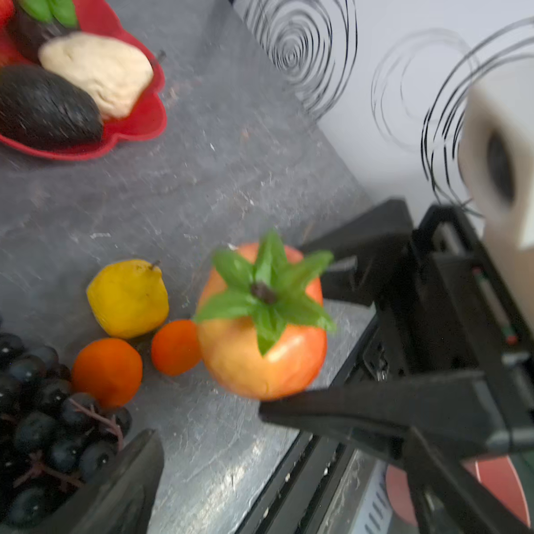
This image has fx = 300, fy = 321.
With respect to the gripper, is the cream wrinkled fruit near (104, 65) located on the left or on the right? Left
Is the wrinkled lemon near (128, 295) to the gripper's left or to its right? Left
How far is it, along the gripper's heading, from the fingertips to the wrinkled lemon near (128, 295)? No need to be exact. 12 centimeters
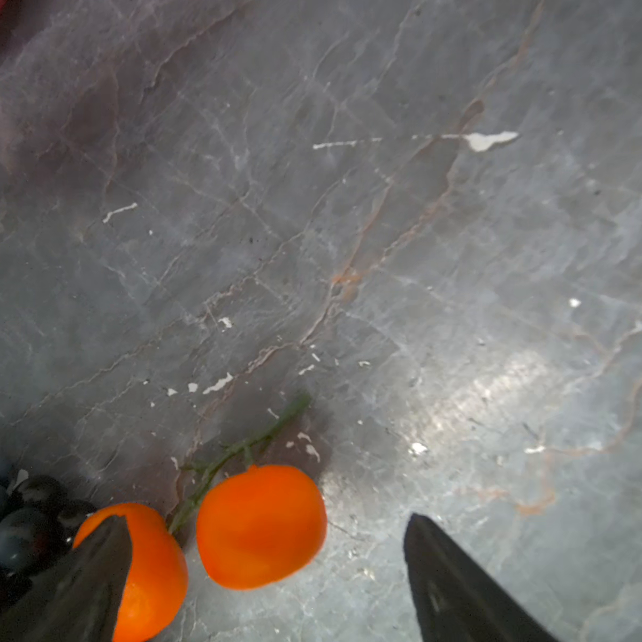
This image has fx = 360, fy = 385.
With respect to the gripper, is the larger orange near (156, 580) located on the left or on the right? Left
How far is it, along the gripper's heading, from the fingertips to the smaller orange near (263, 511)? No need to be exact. 1 centimeter
